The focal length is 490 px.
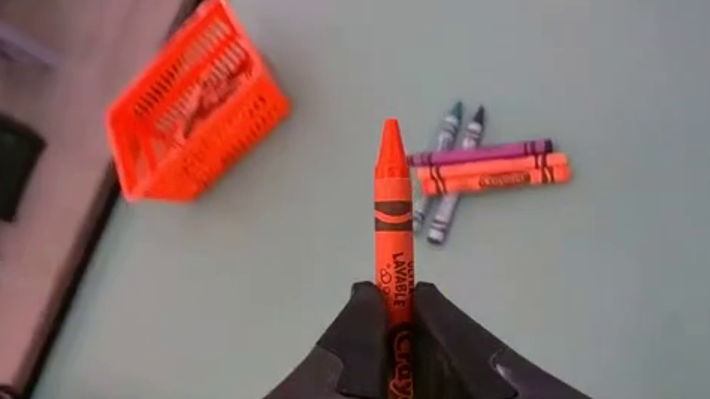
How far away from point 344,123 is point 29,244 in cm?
180.2

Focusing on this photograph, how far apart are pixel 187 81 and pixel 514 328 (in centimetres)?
34.5

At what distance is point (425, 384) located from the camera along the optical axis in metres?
0.08

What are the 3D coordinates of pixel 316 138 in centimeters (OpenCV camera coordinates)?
(-3.0, -4.7, 37.6)

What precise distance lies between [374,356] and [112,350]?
0.43 meters

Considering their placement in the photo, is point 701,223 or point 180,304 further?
point 180,304

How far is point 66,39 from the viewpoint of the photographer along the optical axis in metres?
2.07

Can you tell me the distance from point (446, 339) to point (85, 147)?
76.46 inches

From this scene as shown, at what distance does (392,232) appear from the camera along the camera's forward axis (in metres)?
0.09

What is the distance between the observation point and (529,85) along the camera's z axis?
30.1 cm

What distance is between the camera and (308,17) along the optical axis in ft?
1.39

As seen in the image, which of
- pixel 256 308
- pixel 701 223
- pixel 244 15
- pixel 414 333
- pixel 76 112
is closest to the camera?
pixel 414 333

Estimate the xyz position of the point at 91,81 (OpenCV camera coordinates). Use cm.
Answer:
(-100.4, -44.8, 185.8)

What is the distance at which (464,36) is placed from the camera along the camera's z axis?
337 mm

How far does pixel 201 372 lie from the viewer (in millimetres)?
373

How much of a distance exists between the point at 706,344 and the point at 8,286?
2053 millimetres

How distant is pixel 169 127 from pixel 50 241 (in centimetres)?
151.1

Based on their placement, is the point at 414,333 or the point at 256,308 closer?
the point at 414,333

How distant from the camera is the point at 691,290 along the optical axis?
22.7 centimetres

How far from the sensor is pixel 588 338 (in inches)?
9.55

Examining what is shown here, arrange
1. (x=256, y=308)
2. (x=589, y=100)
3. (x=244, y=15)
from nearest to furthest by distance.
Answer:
(x=589, y=100)
(x=256, y=308)
(x=244, y=15)

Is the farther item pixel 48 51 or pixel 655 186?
pixel 48 51

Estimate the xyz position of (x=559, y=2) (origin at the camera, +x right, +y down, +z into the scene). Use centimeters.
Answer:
(12.8, -12.3, 30.8)
